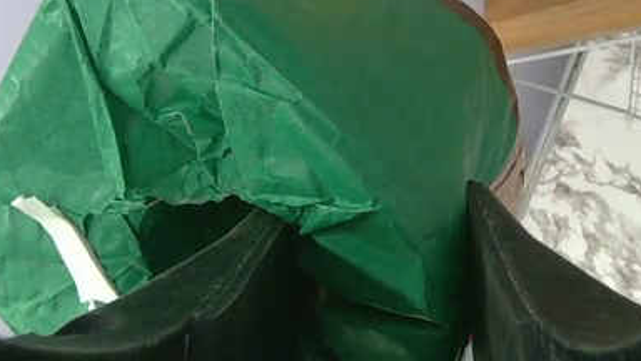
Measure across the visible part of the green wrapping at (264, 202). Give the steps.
Actual size ≈ 9.4 cm
Edges: (7, 73), (458, 299)
Apparent size = √((458 − 7)² + (299 − 73)²) = 504 px
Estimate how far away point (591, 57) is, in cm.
71.1
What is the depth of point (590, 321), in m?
0.071
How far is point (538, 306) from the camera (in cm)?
7.7
